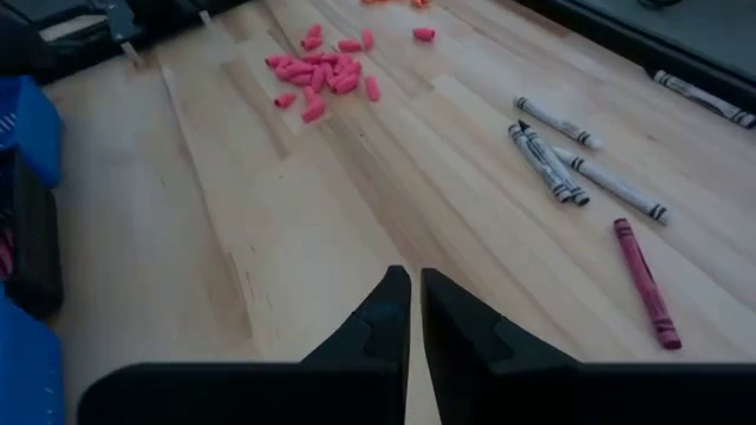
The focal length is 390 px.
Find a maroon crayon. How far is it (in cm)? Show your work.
Pixel: (644, 283)
Edges: (618, 218), (672, 349)
Span in the image = √((672 - 618)² + (349 - 218)²) = 142 px
Real span ≈ 8.1 cm
Depth = focal length · real span / span in the image = 390 · 8.1 / 142 = 22.2 cm
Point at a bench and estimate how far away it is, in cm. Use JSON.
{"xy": [236, 236], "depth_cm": 29.7}
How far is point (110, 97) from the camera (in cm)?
44.9
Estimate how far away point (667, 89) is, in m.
0.313
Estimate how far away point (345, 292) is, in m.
0.254
